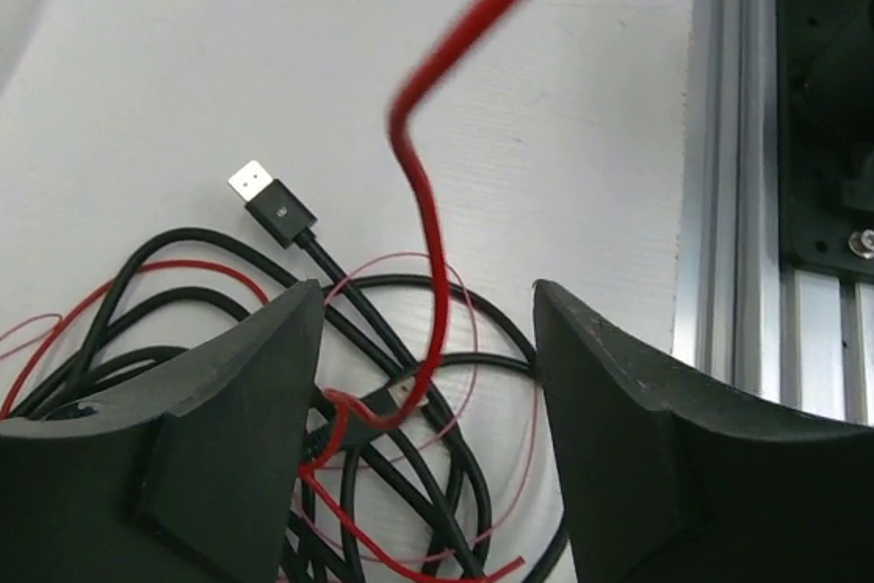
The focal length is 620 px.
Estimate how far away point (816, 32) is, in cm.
34.9
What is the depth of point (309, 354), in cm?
14.5
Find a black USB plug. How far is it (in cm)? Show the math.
Position in the image: (276, 209)
Endpoints: (238, 170), (301, 233)
Span in pixels = √((301 - 238)² + (233 - 170)²) = 89 px
True span ≈ 4.1 cm
Distance from the camera = focal length · true span / span in pixels = 620 · 4.1 / 89 = 28.6 cm
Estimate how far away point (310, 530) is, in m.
0.23
